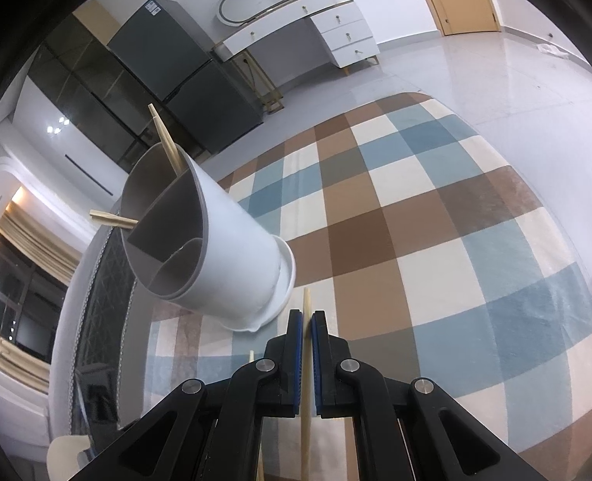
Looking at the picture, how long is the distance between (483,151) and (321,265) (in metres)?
0.232

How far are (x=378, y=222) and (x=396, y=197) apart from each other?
36 mm

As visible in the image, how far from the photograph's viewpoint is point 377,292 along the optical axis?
0.190 m

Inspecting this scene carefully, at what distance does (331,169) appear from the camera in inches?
12.27

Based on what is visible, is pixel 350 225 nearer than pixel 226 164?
Yes

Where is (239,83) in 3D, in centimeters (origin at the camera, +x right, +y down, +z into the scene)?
(-43.1, -116.4, 145.3)

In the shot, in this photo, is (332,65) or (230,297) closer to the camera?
(230,297)

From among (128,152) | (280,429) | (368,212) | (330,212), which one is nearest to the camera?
(280,429)

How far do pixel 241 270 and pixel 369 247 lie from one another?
11.8cm

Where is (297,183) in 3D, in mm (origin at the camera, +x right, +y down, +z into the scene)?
(2, -82, 334)

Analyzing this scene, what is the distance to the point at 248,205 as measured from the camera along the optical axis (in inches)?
14.68

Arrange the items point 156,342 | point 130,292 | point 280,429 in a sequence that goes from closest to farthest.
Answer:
point 280,429
point 156,342
point 130,292

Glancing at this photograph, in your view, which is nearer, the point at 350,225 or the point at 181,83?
the point at 350,225

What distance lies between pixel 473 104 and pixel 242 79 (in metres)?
1.612

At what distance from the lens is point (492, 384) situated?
100 mm

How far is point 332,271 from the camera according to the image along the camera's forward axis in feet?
0.739

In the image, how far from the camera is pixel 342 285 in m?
0.212

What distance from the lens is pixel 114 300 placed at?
0.638 metres

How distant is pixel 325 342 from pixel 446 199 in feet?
0.636

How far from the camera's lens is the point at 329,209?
0.272m

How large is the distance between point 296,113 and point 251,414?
1.622 meters

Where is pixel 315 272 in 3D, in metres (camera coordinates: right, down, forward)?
(0.020, 0.032, 0.235)

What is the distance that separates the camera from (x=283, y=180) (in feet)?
1.173
